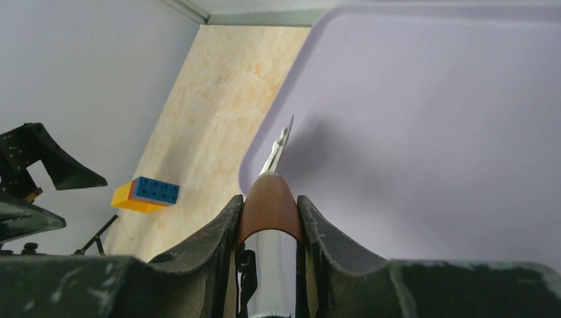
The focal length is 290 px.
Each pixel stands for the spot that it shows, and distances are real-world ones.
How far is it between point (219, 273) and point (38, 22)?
0.731m

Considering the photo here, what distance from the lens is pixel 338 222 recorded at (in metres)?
0.223

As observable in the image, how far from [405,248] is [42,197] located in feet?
2.661

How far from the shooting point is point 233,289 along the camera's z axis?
8.3cm

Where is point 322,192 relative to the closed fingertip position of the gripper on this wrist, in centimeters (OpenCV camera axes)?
(3.9, 0.6, 9.4)

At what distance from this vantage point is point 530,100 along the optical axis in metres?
0.153

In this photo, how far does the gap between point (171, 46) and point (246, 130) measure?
454mm

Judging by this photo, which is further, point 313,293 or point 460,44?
point 460,44

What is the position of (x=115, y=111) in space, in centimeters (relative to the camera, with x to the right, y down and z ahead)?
(-39.5, -11.8, 67.8)

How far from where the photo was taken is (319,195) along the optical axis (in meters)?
0.244

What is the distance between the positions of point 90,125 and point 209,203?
0.465 m

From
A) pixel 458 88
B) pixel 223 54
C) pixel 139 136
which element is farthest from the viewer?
pixel 139 136

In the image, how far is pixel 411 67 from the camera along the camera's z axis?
213mm

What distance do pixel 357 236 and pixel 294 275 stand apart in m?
0.133

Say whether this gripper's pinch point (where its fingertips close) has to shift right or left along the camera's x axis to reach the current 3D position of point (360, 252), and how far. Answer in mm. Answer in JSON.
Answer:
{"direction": "right", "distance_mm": 26}

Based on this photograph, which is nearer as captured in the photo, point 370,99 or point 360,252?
point 360,252

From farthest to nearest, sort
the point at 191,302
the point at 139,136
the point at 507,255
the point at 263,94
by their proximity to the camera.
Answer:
1. the point at 139,136
2. the point at 263,94
3. the point at 507,255
4. the point at 191,302

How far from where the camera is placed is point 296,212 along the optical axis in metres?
0.120

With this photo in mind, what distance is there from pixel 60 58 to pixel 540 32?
2.476 ft

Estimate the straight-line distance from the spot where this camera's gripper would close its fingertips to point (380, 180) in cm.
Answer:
9.5

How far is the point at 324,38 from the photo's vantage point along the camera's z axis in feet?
0.986

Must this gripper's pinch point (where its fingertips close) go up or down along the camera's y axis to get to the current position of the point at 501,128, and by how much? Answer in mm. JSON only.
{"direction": "up", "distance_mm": 39}

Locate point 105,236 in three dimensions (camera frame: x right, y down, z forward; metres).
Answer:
(-0.442, 0.190, 0.716)

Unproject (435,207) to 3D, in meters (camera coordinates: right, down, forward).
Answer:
(0.094, 0.028, 0.173)

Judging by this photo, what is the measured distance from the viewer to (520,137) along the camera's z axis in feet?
0.497

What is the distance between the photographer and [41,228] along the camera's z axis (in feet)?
1.073
